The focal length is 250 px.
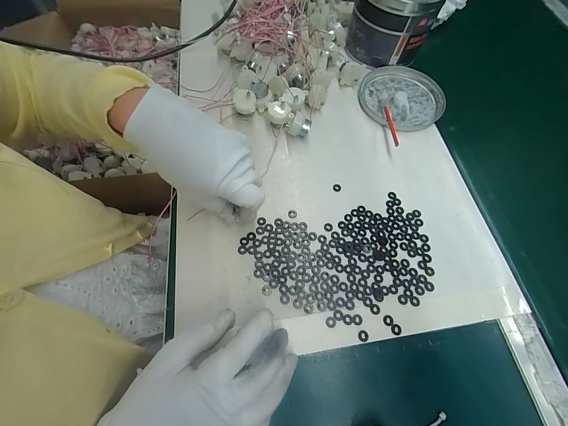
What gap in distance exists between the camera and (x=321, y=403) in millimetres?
232

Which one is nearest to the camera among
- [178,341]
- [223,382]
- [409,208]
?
[223,382]

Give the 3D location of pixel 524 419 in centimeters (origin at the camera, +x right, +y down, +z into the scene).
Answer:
(22.5, 19.3, 23.3)

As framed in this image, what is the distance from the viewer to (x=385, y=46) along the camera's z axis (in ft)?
1.289

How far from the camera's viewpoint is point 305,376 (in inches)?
9.44

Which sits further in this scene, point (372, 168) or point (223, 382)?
point (372, 168)

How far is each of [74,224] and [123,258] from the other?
6.7cm

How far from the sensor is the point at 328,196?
0.323 meters

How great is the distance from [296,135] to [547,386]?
0.385 m

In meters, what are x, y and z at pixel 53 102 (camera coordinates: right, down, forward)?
(-0.228, -0.109, 0.247)

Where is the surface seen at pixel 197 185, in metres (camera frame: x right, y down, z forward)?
(-0.081, -0.026, 0.233)

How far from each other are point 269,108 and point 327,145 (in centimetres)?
9.6

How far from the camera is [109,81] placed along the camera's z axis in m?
0.209

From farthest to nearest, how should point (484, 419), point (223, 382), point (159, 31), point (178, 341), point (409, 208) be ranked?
point (159, 31) > point (409, 208) > point (484, 419) > point (178, 341) > point (223, 382)

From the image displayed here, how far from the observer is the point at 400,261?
11.42 inches

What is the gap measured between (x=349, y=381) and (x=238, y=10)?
0.534m

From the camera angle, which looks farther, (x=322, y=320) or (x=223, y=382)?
(x=322, y=320)

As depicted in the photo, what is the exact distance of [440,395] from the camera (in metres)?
0.236

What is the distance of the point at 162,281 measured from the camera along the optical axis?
1.082ft

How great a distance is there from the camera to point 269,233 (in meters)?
0.296

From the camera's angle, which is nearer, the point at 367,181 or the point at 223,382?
the point at 223,382

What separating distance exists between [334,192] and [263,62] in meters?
0.225

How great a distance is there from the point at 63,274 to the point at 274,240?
0.622ft
